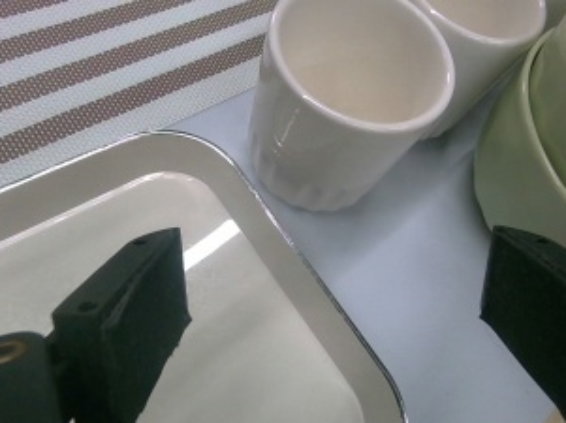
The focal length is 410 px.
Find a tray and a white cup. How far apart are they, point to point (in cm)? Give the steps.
Tray: pixel (277, 380), depth ≈ 14.7 cm
White cup: pixel (354, 89), depth ≈ 17.7 cm
Offset in the image plane ≈ 12.0 cm
Depth offset = 17.7 - 14.7 = 3.0 cm
Total distance = √(offset in the image plane² + depth offset²) = √(12.0² + 3.0²) = 12.4 cm
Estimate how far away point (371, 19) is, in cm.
14.9
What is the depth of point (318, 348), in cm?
15.4
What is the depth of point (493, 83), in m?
0.173
